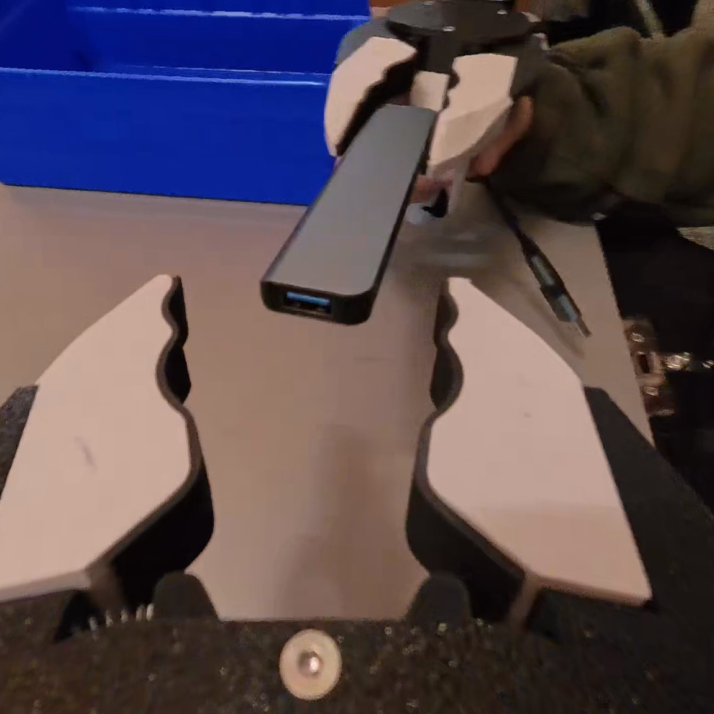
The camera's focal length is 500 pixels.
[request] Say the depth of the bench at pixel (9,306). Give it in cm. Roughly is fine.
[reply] 31 cm.
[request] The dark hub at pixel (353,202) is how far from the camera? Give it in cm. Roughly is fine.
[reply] 15 cm.
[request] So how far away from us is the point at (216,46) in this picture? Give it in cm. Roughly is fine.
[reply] 44 cm.
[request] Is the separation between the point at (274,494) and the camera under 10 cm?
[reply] No.
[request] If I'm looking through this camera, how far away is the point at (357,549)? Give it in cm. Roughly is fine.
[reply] 25 cm.
